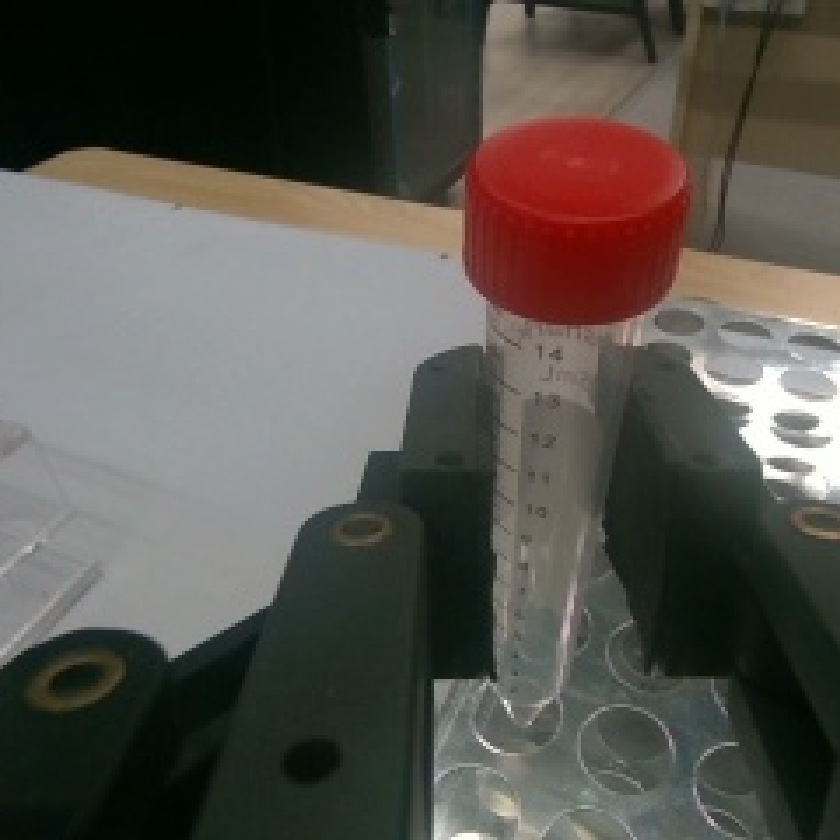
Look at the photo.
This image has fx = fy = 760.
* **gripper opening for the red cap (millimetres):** 17
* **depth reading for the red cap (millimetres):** 61
